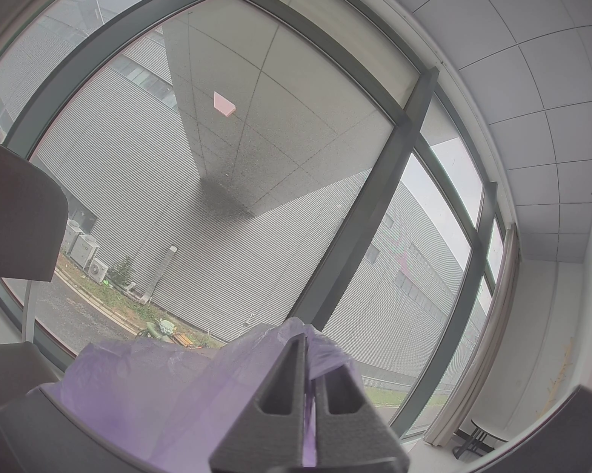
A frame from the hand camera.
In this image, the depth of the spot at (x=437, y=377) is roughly 110.1 cm.
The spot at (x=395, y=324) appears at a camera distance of 100.5 cm.
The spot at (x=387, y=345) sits 98.7 cm from the camera.
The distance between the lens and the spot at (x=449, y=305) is 125.1 cm.
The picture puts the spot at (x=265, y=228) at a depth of 74.0 cm.
